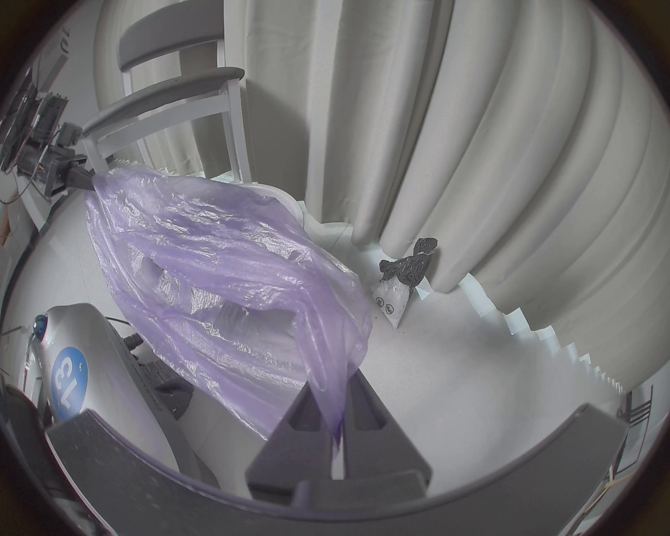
Operator: What's the distance to the spot at pixel <416, 350> from the camera position? [inches]
Robot: 15
Operator: Depth of the spot at pixel <447, 232> from the viewer? [inches]
Robot: 15
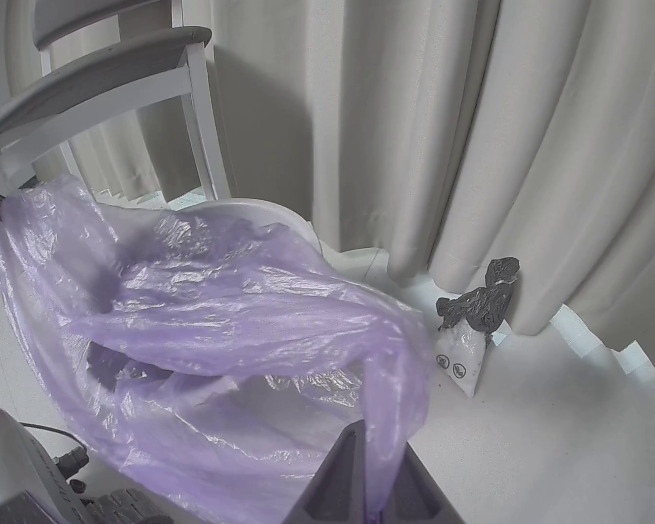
Operator: What's the distance to the spot at pixel <243, 102> from the camera position? [inches]
Robot: 17
Operator: Depth of the spot at pixel <247, 77> from the viewer? [inches]
Robot: 16
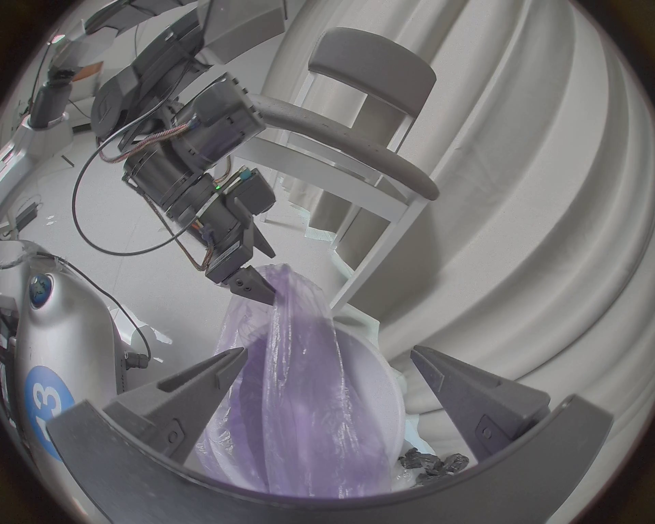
Operator: What's the distance to the spot at pixel <468, 336> from the camera position? [inches]
Robot: 12
Operator: Depth of the spot at pixel <234, 288> from the viewer? [inches]
Robot: 6
